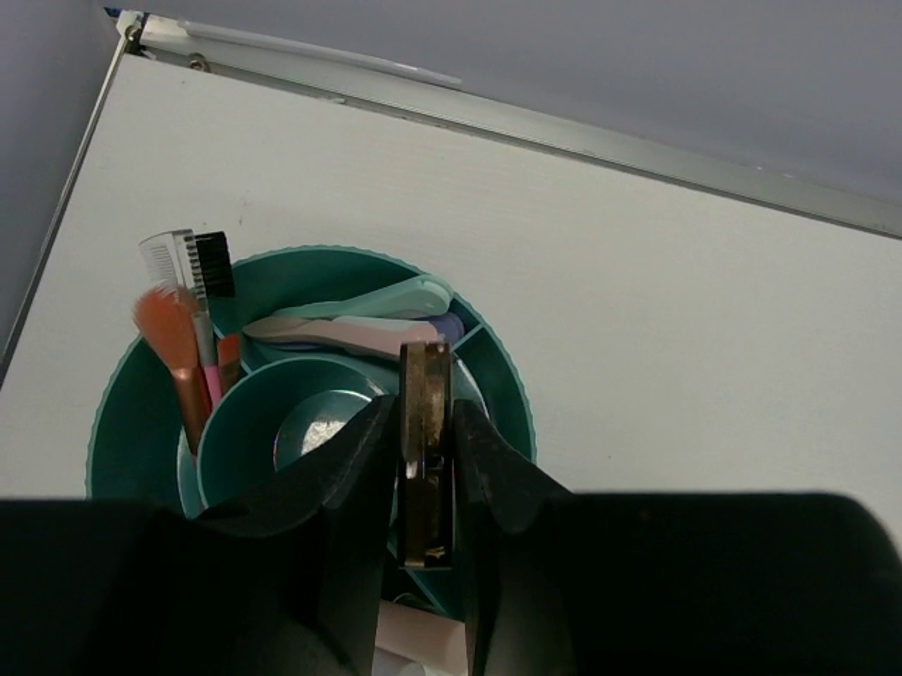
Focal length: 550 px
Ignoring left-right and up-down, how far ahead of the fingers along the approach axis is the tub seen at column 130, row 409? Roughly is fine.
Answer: 2 centimetres
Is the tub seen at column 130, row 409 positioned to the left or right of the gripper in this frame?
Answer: Left
